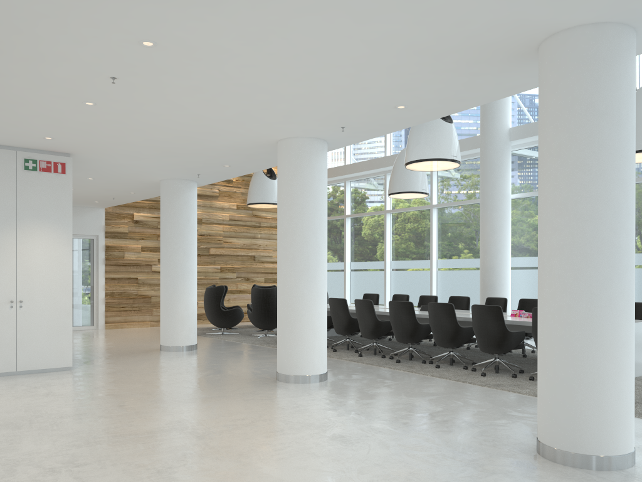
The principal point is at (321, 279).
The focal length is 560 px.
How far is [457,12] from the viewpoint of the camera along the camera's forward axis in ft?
12.2

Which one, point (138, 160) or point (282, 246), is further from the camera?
point (138, 160)

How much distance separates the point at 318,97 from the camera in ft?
17.9

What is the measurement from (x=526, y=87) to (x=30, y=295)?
6710mm

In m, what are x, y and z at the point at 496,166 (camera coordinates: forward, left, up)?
(11.98, -3.77, 2.43)

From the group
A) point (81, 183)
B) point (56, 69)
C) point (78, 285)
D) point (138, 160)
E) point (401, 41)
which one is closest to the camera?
point (401, 41)

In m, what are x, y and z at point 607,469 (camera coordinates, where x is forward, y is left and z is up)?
(3.85, -1.99, -1.32)

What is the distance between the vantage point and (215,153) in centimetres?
793

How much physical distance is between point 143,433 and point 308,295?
9.36 feet

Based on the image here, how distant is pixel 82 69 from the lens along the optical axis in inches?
187

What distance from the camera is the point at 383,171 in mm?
15412

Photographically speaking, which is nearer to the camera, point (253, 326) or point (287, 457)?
point (287, 457)

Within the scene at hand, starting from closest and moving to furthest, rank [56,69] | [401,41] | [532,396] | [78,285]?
1. [401,41]
2. [56,69]
3. [532,396]
4. [78,285]

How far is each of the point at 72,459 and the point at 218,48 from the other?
3.27 m

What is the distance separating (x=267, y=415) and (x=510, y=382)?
11.0 ft

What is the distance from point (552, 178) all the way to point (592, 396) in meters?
1.57

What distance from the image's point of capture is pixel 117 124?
644 centimetres

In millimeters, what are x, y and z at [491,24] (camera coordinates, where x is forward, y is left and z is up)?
(3884, -1189, 1778)

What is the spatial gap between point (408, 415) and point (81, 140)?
211 inches

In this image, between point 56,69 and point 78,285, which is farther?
point 78,285

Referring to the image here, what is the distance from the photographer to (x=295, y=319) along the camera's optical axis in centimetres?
700

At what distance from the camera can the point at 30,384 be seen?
6.92m

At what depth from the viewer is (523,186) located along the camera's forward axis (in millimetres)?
12399
